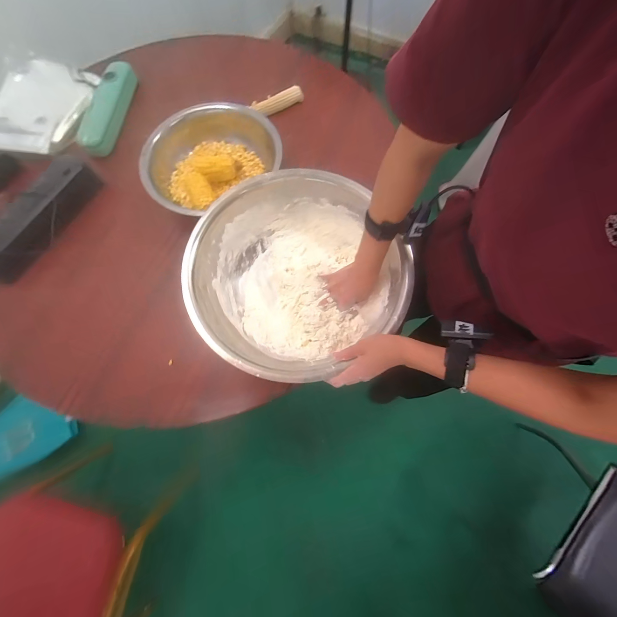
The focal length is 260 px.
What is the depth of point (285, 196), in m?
0.484
